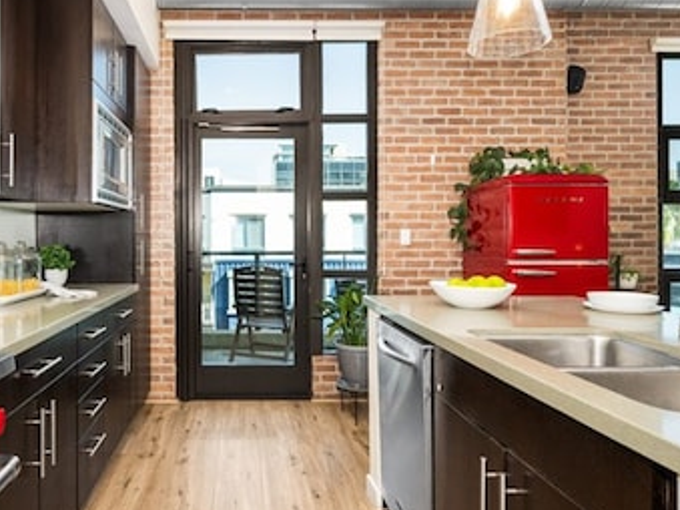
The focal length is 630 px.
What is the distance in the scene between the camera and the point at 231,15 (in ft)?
14.9

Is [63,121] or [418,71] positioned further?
[418,71]

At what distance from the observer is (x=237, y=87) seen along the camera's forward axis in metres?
4.68

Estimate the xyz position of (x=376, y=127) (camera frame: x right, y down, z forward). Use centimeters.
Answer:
(25, -96, 483)

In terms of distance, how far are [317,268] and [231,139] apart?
3.81 feet

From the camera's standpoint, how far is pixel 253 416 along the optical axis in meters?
4.25

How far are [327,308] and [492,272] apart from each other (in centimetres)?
111

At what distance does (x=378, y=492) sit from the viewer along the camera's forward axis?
2828 mm

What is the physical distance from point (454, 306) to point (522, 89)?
9.00ft

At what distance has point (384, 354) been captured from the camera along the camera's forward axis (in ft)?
8.64

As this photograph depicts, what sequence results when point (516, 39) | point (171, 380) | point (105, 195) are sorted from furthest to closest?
point (171, 380), point (105, 195), point (516, 39)

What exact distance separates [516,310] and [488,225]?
6.16 ft

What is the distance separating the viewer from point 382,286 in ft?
15.7

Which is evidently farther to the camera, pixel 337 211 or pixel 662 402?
pixel 337 211

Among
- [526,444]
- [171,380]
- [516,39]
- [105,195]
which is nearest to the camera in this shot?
[526,444]

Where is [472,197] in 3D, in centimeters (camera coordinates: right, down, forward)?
(91, -41, 469)

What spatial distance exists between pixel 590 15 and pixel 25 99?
4259mm

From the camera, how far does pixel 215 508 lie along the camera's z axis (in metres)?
2.71

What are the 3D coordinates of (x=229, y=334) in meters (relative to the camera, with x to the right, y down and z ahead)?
(-0.85, 0.60, 4.74)

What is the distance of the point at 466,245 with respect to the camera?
481 cm

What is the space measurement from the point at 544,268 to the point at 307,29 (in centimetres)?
230

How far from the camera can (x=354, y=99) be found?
4844 millimetres

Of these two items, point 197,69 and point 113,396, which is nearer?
point 113,396
